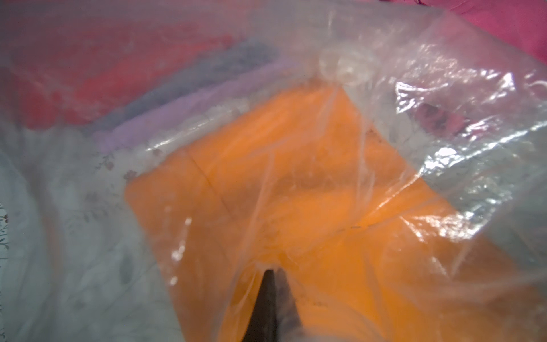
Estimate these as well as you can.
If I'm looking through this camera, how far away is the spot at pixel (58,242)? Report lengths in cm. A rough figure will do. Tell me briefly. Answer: About 20 centimetres.
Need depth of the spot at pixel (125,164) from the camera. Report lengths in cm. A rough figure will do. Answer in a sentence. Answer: That's 23 centimetres.
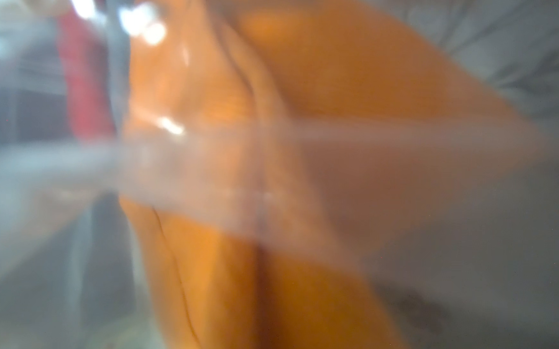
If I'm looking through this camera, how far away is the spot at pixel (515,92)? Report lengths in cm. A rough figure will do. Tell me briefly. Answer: About 6 centimetres.
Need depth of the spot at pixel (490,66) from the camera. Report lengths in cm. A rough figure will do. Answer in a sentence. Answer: That's 7 centimetres.
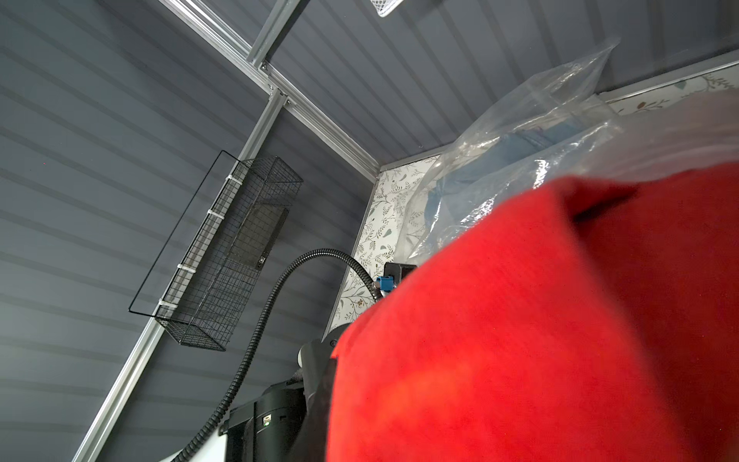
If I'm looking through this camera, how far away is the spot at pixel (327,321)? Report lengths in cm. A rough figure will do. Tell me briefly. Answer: About 77 centimetres.
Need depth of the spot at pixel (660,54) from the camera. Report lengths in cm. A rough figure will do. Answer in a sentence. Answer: That's 38 centimetres.
